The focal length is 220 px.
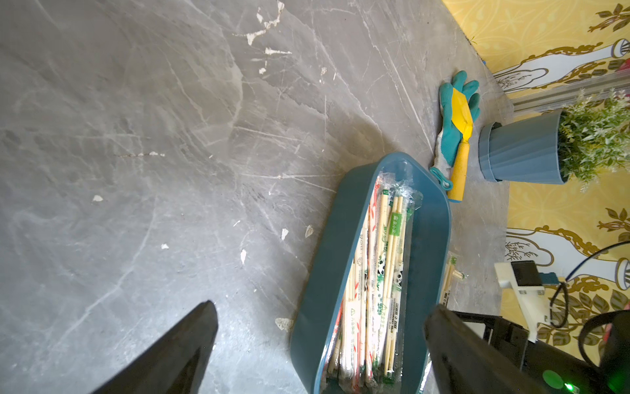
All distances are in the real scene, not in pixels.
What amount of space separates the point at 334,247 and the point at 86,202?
183 millimetres

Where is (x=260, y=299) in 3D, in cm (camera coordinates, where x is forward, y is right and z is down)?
(20.5, -5.2, 9.4)

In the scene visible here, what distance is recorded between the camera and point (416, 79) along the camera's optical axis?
0.357 m

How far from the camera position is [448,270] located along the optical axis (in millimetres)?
406

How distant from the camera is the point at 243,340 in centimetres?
19.7

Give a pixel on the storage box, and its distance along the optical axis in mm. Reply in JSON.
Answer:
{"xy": [324, 273], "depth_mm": 209}

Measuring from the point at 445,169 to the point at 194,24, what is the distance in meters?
0.408

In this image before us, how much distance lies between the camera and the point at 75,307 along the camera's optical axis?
13.7 centimetres

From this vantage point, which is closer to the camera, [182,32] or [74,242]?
[74,242]

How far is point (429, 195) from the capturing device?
27.7cm

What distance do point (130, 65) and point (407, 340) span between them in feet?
1.179

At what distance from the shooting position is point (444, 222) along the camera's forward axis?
281mm

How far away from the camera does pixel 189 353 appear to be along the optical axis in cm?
8.0

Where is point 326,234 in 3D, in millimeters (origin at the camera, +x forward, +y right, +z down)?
(236, 12, 42)

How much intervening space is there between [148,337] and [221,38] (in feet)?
0.735

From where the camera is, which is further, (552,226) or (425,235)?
(552,226)

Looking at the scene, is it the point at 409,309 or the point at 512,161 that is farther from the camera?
the point at 512,161

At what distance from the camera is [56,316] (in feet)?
0.433
